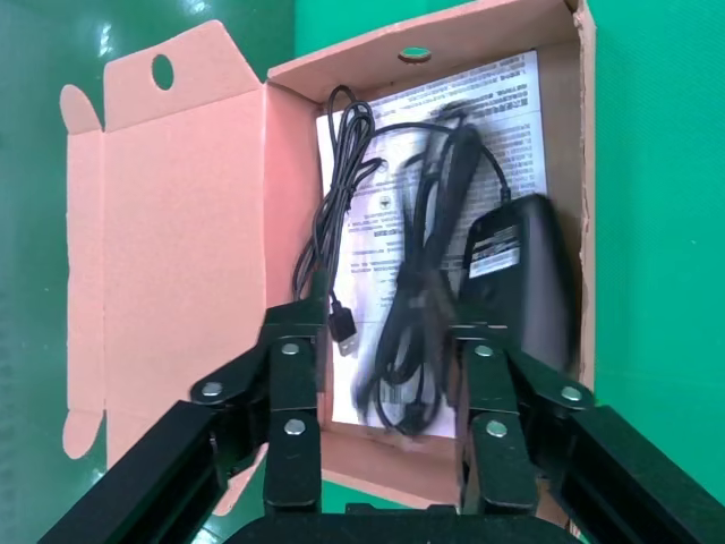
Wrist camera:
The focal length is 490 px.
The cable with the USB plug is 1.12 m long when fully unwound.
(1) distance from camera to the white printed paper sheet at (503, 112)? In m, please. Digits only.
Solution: 0.265
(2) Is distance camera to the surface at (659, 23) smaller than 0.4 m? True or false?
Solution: True.
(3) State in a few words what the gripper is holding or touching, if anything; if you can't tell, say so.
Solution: Possibly the blurred black cable; contact unclear
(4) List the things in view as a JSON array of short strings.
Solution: ["open cardboard box", "printed paper sheet", "black cable with USB plug", "bundled black cable", "black device with a label", "black gripper", "green surface"]
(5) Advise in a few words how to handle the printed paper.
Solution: Lift gently, avoiding creases or tears
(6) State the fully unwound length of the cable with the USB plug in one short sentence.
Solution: The cable with the USB plug is 1.12 m long when fully unwound.
